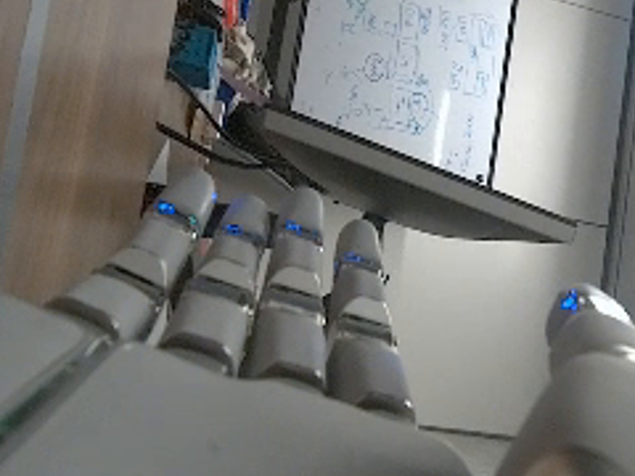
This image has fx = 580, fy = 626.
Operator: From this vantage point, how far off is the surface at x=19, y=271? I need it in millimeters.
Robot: I'd say 307 mm.
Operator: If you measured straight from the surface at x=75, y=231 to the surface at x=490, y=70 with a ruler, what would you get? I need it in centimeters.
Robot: roughly 198.2 cm
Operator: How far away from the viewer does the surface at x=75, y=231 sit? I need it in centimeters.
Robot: 37.9 cm.
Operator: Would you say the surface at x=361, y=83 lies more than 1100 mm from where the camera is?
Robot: yes
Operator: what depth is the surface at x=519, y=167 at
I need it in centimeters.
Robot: Close to 234.1 cm.
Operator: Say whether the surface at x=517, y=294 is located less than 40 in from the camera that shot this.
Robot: no
